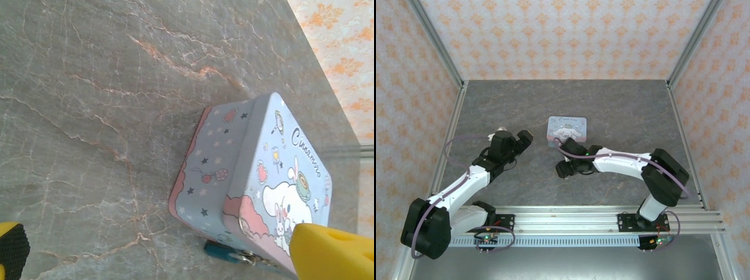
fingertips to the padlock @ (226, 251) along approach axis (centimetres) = 11.2
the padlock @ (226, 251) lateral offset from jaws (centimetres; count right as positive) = 6.7
